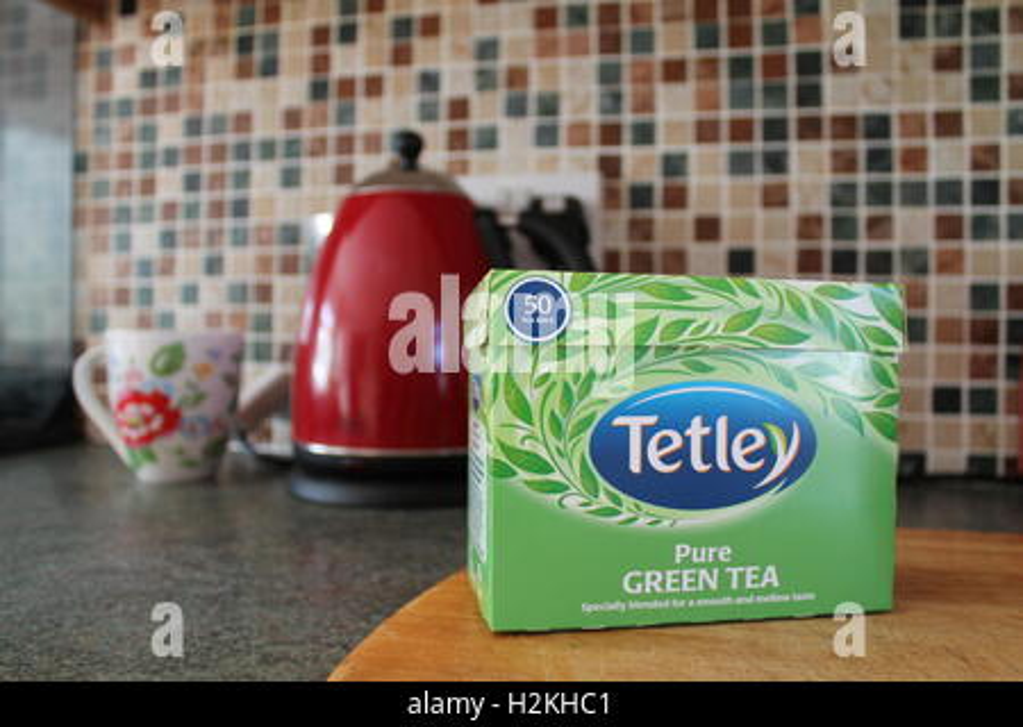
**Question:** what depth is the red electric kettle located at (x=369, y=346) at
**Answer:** Depth: 71.9 centimetres.

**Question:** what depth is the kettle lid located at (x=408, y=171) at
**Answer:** Depth: 75.8 centimetres.

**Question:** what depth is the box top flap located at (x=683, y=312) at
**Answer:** Depth: 43.7 centimetres.

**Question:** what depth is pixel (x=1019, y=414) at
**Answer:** Depth: 83.8 centimetres.

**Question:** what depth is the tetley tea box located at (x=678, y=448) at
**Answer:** Depth: 44.6 centimetres.

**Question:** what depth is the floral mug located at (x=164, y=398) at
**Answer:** Depth: 79.4 centimetres.

